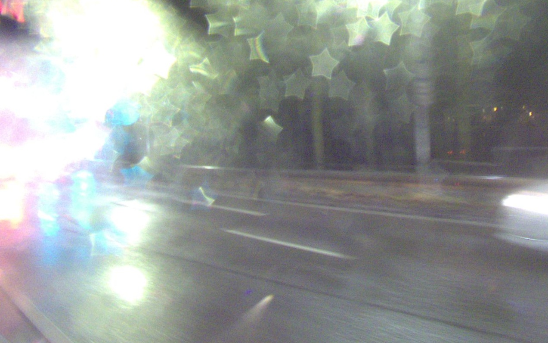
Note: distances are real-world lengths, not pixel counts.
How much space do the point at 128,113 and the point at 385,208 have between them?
93.6 feet

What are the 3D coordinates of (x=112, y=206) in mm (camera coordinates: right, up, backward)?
(-4353, -894, -11843)

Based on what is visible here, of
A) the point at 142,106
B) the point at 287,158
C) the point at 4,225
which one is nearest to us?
the point at 4,225

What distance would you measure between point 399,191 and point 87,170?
27.3 m

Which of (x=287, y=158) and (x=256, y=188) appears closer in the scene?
(x=256, y=188)

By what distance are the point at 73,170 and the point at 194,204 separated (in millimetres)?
27398

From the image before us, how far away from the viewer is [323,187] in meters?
11.9

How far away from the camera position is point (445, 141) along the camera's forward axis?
60.6ft

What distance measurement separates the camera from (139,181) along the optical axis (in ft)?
67.5

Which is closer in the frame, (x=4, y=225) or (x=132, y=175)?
(x=4, y=225)

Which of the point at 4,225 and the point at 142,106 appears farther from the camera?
the point at 142,106

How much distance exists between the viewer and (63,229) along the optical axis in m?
39.2

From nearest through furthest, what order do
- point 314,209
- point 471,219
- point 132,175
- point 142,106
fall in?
point 471,219 → point 314,209 → point 132,175 → point 142,106

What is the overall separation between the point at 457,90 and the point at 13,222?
1525 cm

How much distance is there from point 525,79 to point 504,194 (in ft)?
52.7

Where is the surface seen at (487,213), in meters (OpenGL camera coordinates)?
(4.01, -0.78, -7.98)

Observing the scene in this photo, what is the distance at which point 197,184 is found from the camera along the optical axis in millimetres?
16261

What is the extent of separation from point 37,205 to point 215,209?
5.28 metres

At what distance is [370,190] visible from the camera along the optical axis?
36.6ft

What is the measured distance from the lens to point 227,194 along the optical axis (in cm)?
1417

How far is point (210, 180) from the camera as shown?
16.6m

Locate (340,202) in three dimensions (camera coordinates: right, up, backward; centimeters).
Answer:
(166, -75, -1064)

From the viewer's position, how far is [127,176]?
22144 mm
